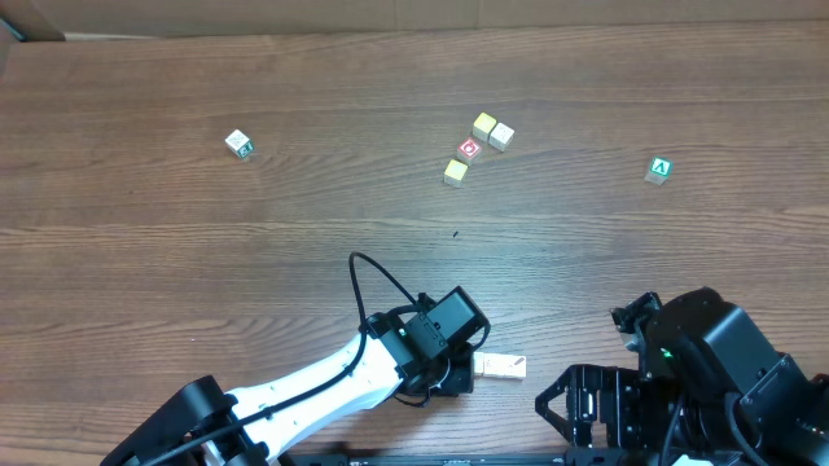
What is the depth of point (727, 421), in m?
0.427
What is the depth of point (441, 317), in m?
0.655
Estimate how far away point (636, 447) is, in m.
0.485
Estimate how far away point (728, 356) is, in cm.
38.7
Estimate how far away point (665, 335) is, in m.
0.412
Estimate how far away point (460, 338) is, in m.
0.673
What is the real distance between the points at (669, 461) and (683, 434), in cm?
24.7
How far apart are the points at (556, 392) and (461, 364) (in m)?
0.232
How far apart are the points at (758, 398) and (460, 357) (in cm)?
40.6
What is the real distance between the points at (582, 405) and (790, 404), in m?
0.151
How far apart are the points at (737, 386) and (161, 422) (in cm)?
40.5
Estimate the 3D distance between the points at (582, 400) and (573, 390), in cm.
1.1
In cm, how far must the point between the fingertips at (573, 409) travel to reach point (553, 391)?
6.8
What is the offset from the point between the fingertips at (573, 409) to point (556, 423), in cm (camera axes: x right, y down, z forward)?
-3.2, -0.6, -6.3
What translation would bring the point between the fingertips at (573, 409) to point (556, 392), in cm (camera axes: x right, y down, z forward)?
-3.0, -3.2, -5.7
